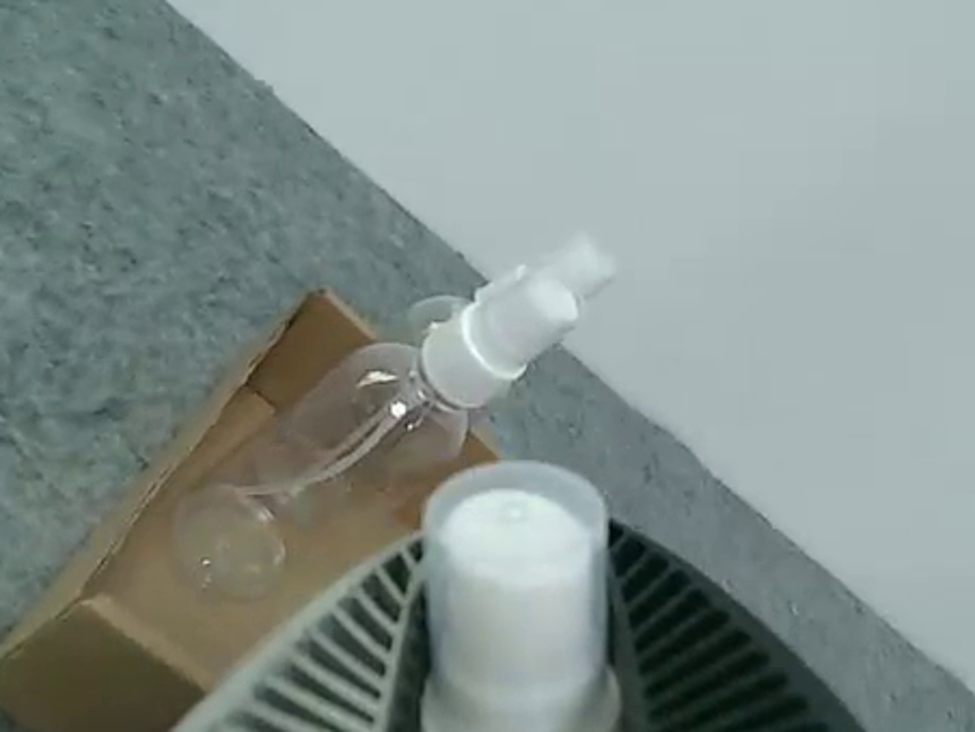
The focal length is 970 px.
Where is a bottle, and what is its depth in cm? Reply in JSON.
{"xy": [387, 415], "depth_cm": 28.6}
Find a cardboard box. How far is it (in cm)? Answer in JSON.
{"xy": [121, 646], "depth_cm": 19.8}
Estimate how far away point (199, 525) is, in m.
0.28
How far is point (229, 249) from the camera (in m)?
0.35
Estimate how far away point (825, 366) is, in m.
0.59
